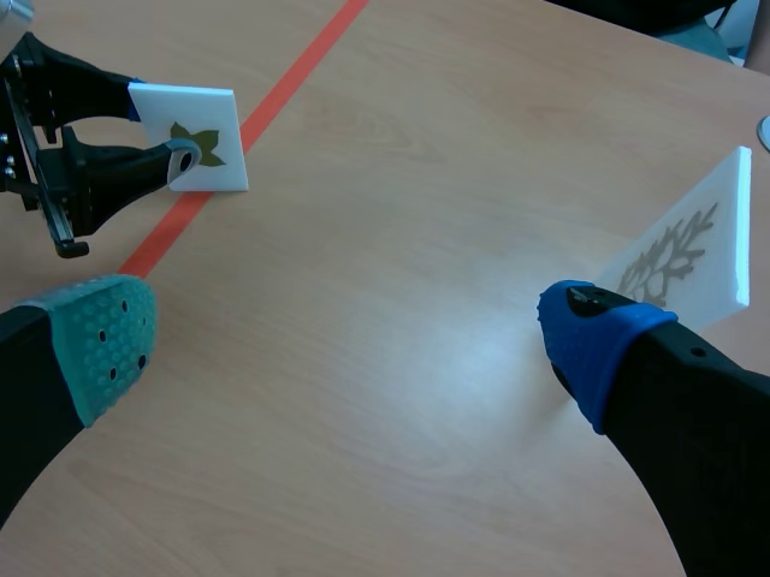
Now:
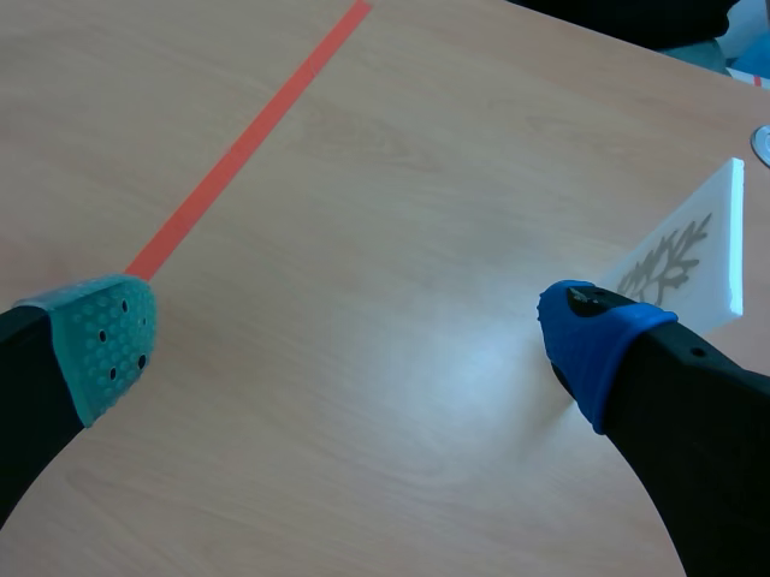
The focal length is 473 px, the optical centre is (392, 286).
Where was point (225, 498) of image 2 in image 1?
[226, 489]
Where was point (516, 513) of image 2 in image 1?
[518, 505]
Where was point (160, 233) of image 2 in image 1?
[160, 225]
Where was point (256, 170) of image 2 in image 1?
[257, 160]
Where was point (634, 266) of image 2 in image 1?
[638, 257]
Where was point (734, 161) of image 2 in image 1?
[741, 150]
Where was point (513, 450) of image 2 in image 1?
[515, 442]
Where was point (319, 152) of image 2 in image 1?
[320, 142]
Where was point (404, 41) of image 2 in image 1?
[406, 30]
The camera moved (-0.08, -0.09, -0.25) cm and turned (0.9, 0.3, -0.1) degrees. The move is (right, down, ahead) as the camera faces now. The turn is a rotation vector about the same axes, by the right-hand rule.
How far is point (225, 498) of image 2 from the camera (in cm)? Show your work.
In image 1: (226, 489)
Lens distortion: small
Corrected for the turn = (226, 489) rotated by (-0.9, -0.3, 0.1) degrees = (222, 498)
Disparity in x = 222 − 225 = -3 px, too small to triangulate
Estimated depth ≈ 27.3 cm
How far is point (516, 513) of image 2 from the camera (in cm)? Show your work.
In image 1: (518, 505)
Lens distortion: small
Corrected for the turn = (518, 505) rotated by (-0.9, -0.3, 0.1) degrees = (516, 514)
Disparity in y = 514 − 513 = 1 px, too small to triangulate
Estimated depth ≈ 28.6 cm
